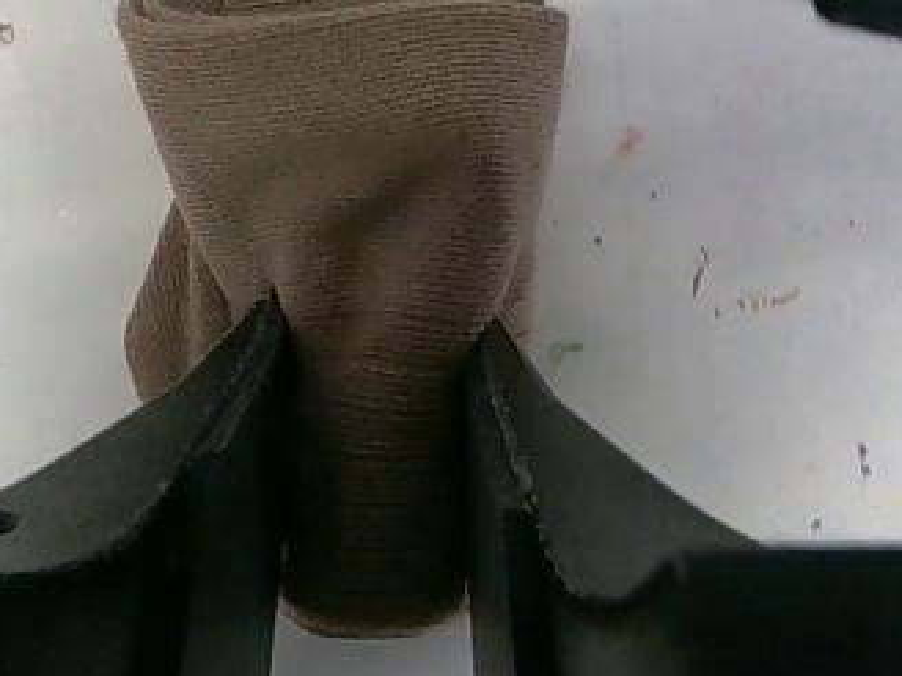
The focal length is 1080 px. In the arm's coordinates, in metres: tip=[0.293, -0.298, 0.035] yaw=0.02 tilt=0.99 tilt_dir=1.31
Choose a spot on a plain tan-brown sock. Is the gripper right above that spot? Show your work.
Plain tan-brown sock: at (347, 72)
Going straight down, the gripper lands at: (382, 332)
Error right in the picture ≈ -0.012 m
Error up in the picture ≈ 0.032 m
Picture right, in the arm's axes = (cos(yaw), sin(yaw)) = (cos(0.02), sin(0.02)) = (1.000, 0.020)
Picture up, in the arm's axes = (-sin(yaw), cos(yaw)) = (-0.020, 1.000)
Move = error right × picture right + error up × picture up = -0.012 × (1.000, 0.020) + 0.032 × (-0.020, 1.000) = (-0.013, 0.032) m
New position = tip + move = (0.293, -0.298) + (-0.013, 0.032) = (0.280, -0.266) m
Distance to move = √((-0.013)² + 0.032²) = 0.035 m
Lined up (within 0.02 m)? 0.035 ≥ 0.02, so no
